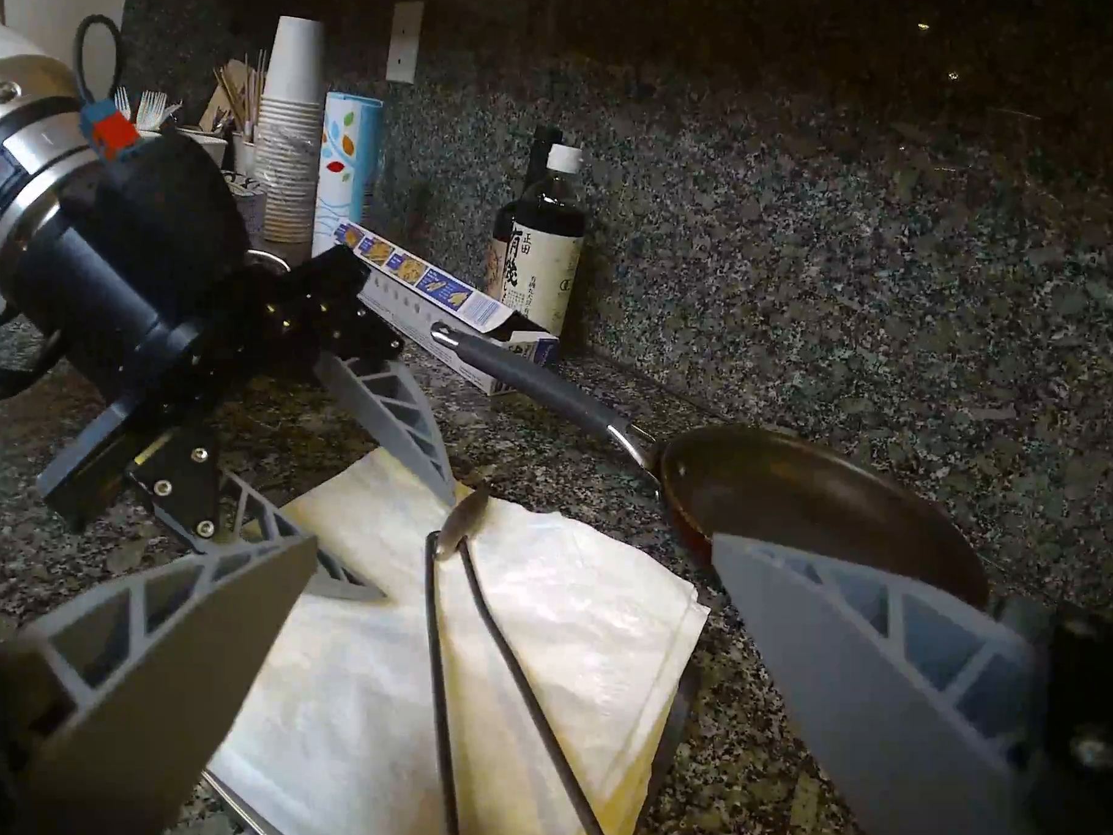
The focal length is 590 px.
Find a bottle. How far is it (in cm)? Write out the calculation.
Pixel: (551, 225)
Opposite edges: (512, 229), (582, 245)
Apparent size = sqrt((582 - 512)^2 + (245 - 229)^2) = 72 px
Physical size ≈ 6.6 cm
Distance = focal length * physical size / apparent size = 590 * 6.6 / 72 = 54.1 cm
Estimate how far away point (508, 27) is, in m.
0.67
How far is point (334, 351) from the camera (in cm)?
23.3
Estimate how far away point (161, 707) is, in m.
0.07
